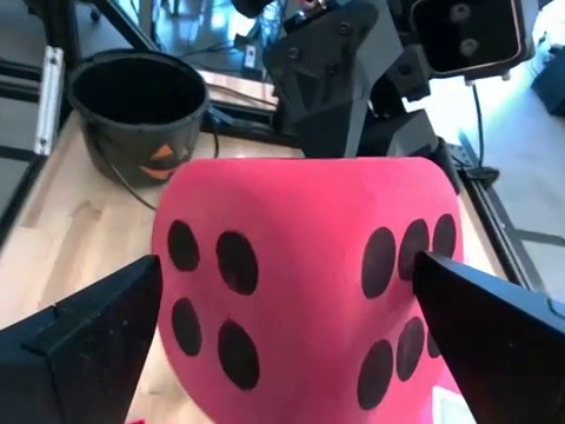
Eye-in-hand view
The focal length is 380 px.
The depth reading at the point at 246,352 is 10 cm.
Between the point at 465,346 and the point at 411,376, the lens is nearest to the point at 465,346.
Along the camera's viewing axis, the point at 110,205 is 51 cm out.
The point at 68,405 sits 6 cm from the camera.
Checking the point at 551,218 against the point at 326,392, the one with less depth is the point at 326,392.
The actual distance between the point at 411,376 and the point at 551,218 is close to 269 cm.
